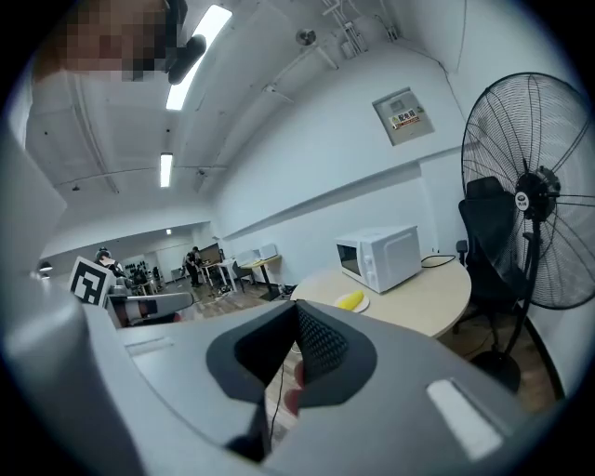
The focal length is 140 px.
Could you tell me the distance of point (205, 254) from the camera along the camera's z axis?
5.414 meters

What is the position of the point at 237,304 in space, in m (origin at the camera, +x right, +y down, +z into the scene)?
(-1.224, 1.442, 2.527)

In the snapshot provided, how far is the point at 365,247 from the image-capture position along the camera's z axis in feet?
1.928

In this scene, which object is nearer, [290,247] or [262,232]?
[290,247]

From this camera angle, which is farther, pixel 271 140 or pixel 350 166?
pixel 271 140

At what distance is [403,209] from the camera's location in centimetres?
128.7

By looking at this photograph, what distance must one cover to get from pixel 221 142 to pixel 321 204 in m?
2.439

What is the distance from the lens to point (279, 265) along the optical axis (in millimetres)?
2831

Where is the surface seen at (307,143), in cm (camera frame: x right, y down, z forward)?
(12.3, -121.0, 170.7)

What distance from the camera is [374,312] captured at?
1.517 ft

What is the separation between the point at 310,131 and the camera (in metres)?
1.635

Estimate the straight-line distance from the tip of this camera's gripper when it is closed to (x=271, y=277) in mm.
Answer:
3202

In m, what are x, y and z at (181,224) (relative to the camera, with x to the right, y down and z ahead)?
(-3.429, -0.254, 3.439)

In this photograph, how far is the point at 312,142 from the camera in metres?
1.652

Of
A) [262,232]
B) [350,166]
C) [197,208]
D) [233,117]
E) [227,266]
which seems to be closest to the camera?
[350,166]

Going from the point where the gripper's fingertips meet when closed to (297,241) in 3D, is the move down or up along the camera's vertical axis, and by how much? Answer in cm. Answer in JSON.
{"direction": "down", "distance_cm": 8.5}

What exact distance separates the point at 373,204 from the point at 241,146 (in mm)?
2808

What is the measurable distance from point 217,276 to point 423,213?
208.01 inches

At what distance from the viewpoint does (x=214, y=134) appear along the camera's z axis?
213.7 centimetres

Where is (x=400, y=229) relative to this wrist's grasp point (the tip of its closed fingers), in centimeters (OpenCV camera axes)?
(50.2, -7.2, 48.7)

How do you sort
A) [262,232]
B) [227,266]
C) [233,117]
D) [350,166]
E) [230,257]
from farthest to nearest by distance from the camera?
[230,257] > [227,266] > [262,232] > [233,117] > [350,166]

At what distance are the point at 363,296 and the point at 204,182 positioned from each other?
452.6cm

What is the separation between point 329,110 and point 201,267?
5617 millimetres

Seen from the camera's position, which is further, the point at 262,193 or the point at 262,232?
the point at 262,232

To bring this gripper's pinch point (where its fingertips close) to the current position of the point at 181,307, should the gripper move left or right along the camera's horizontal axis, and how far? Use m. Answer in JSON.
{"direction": "left", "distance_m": 0.177}

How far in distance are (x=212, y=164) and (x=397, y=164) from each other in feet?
11.734

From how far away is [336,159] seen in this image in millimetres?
1519
